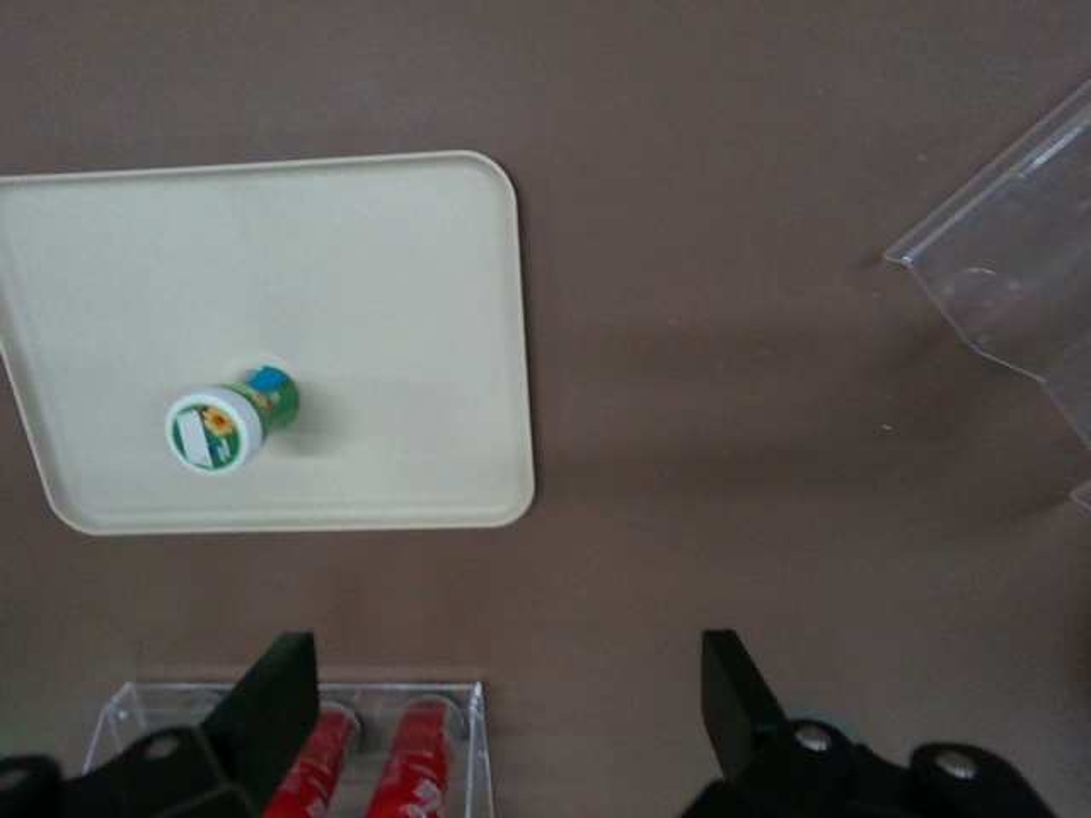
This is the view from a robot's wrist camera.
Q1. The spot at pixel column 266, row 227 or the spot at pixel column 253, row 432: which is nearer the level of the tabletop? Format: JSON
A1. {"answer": "spot at pixel column 266, row 227"}

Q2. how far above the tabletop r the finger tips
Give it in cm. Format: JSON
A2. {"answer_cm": 33}

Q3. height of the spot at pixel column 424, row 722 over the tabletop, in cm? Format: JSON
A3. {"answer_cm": 3}

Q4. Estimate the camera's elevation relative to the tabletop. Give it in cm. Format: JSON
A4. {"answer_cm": 46}

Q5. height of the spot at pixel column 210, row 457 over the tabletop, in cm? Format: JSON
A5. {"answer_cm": 9}

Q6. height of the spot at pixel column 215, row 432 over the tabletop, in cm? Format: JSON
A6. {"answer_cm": 9}

